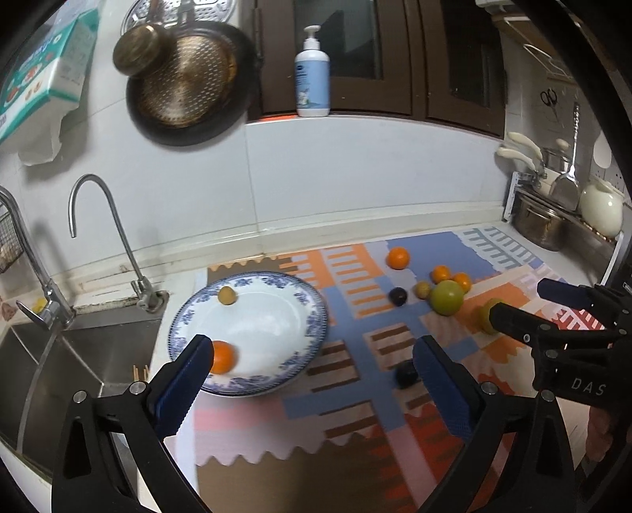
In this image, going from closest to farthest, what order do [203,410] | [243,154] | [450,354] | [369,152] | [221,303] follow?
[203,410] < [450,354] < [221,303] < [243,154] < [369,152]

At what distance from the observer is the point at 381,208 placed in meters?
0.489

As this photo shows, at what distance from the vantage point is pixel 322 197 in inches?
17.54

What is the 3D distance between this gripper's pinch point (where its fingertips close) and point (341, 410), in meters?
0.136

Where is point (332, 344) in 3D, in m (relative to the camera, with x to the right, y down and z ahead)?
(0.023, 0.093, 0.283)

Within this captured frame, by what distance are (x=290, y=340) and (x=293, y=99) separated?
424 mm

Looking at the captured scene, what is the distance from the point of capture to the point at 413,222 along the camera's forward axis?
20.07 inches

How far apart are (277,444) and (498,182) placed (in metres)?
0.789

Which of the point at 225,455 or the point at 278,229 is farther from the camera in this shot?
the point at 278,229

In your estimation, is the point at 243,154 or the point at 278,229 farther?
the point at 278,229

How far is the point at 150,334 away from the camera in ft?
1.041

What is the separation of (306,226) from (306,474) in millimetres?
403

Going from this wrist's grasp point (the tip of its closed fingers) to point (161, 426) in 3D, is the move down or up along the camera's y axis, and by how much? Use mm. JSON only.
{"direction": "down", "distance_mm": 17}

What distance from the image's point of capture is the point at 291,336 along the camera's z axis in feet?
0.950

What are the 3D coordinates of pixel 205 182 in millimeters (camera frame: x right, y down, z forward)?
(-188, -148, 375)

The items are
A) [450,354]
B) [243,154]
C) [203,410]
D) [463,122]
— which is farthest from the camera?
[463,122]

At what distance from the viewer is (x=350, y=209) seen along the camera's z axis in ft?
1.554

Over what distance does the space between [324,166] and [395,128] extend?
165mm

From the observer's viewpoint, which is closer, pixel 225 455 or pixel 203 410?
pixel 225 455

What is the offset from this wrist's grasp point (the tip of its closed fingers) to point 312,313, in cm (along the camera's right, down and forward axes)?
(-0.1, 2.5, 18.3)

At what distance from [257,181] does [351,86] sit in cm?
28.2

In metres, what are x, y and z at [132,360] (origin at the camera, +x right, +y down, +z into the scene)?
(-0.273, 0.139, 0.272)

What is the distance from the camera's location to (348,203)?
1.528 feet

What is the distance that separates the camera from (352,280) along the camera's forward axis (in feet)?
1.259

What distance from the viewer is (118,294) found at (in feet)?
1.244

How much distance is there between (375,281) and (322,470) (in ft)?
0.936

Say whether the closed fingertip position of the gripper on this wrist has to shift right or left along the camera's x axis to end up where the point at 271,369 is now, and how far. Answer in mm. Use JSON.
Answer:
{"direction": "left", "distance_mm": 45}
